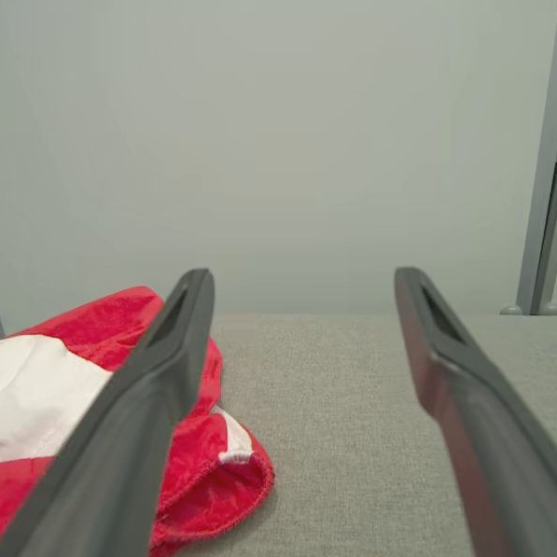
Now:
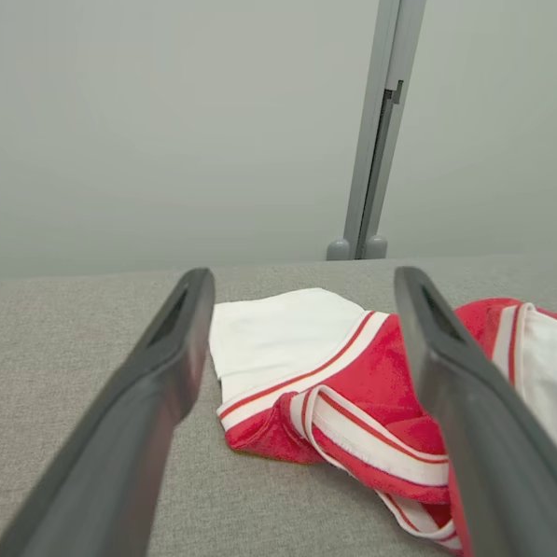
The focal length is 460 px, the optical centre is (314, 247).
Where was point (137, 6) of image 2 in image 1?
[344, 110]
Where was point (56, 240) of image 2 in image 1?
[265, 294]
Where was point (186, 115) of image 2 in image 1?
[375, 192]
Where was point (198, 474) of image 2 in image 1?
[424, 450]
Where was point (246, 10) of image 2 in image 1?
[430, 105]
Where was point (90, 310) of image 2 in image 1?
[316, 334]
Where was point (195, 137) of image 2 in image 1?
[382, 210]
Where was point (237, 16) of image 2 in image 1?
[422, 110]
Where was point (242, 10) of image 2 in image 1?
[426, 106]
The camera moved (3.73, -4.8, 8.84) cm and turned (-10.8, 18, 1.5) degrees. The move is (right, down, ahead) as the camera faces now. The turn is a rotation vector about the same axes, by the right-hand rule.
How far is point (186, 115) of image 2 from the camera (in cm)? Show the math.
In image 1: (375, 192)
Lens distortion: small
With the camera's turn undone = (375, 192) rotated by (10.8, -18, -1.5) degrees = (226, 100)
Parallax in x = 226 − 186 = 40 px
Pixels from centre = 226 − 314 = -88 px
Depth = (focal length × move right − pixels from centre × move ahead) / parallax = (460 × 3.73 − (-88) × 8.84) / 40 = (1715.8 − (-777.92)) / 40 = 2493.72 / 40 = 62.3 cm
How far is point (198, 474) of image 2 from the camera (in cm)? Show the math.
In image 1: (424, 450)
Lens distortion: small
With the camera's turn undone = (424, 450) rotated by (10.8, -18, -1.5) degrees = (279, 348)
Parallax in y = 348 − 474 = -126 px
Pixels from centre = 348 − 247 = 101 px
Depth = (focal length × move down − pixels from centre × move ahead) / parallax = (460 × (-4.8) − 101 × 8.84) / (-126) = (-2208 − 892.84) / (-126) = -3100.84 / (-126) = 24.6 cm
